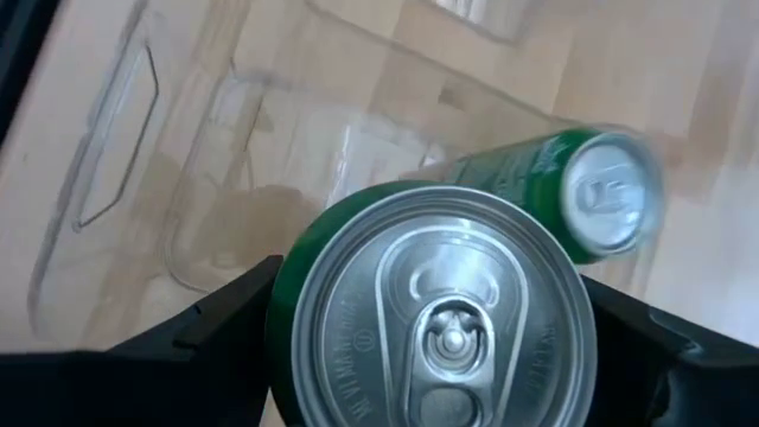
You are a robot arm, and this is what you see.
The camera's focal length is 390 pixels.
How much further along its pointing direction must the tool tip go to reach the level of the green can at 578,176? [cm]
6.2 cm
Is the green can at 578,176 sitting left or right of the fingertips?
Right
